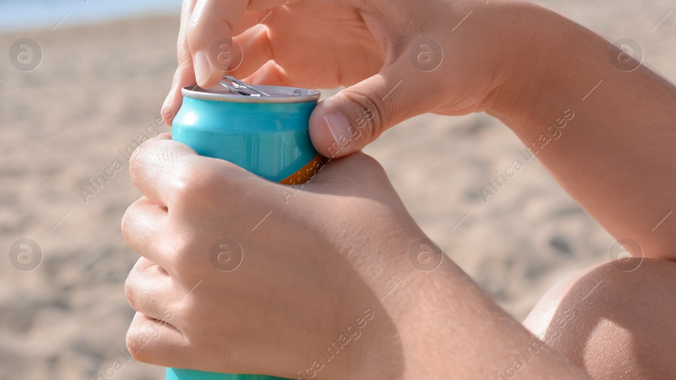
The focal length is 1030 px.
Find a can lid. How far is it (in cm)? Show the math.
Location: (250, 93)
Edge pixels: (181, 90), (319, 95)
Size in the image = sqrt((319 - 181)^2 + (95 - 90)^2) = 138 px
Real size: about 5.4 cm
Depth = focal length * real size / size in the image = 1030 * 5.4 / 138 = 40.3 cm
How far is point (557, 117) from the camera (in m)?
0.472
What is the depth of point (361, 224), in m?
0.364
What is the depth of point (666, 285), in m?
0.425
